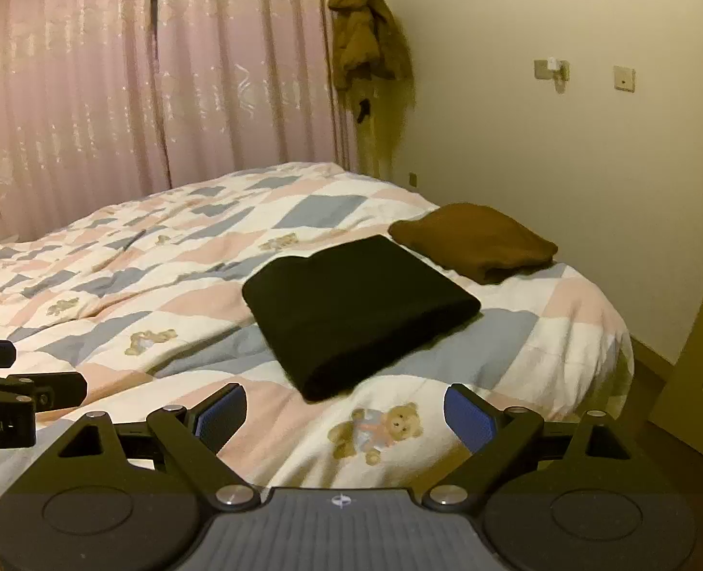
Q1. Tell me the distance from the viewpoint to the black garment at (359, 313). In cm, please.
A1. About 37.8 cm

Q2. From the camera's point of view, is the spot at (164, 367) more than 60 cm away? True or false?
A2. False

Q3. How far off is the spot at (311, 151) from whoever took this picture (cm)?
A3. About 212.1 cm

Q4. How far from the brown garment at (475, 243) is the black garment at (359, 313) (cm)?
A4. About 27.7 cm

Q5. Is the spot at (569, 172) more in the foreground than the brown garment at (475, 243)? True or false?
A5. False

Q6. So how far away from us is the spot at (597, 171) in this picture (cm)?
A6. About 113.1 cm

